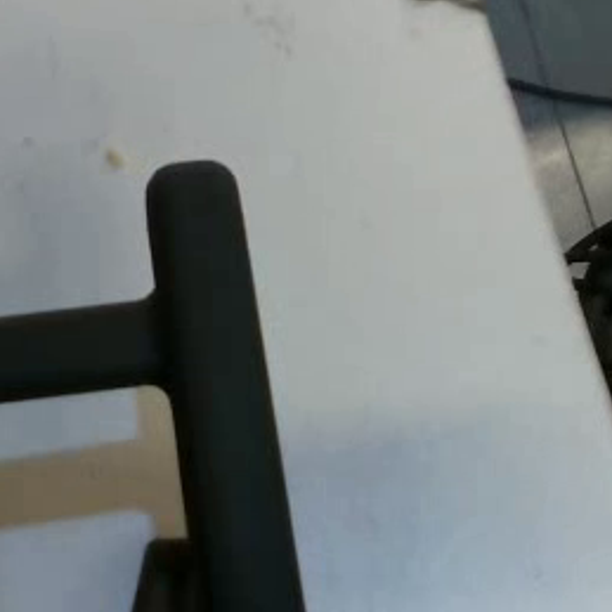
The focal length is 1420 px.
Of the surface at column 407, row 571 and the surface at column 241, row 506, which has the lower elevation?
the surface at column 407, row 571
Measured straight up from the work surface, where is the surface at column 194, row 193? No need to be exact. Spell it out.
eight centimetres
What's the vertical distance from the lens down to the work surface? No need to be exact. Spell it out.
twenty-six centimetres
